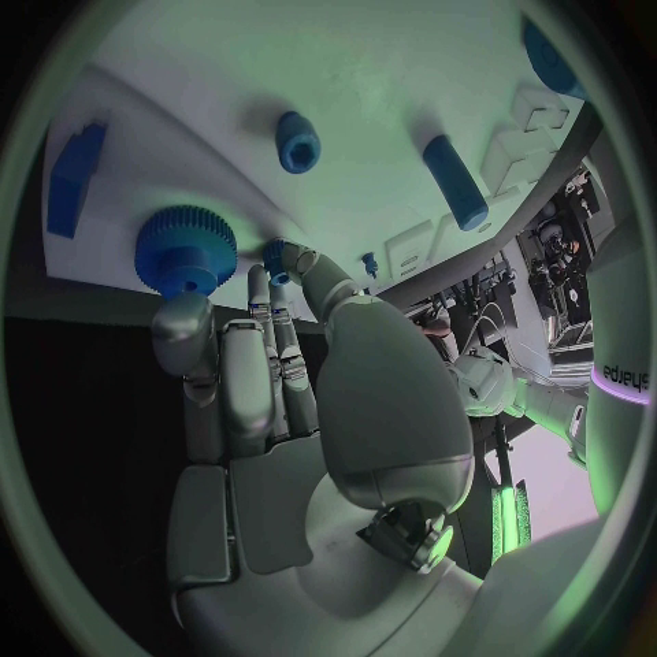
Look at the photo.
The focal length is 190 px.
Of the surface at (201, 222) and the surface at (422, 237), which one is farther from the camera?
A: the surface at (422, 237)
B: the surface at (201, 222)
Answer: A
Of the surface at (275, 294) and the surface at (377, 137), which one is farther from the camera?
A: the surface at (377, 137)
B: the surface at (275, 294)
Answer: B
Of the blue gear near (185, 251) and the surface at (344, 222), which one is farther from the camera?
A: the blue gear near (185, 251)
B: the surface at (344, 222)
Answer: B
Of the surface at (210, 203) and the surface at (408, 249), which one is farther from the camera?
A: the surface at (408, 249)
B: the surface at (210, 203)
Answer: A
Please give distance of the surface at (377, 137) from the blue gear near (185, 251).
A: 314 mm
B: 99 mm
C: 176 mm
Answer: B
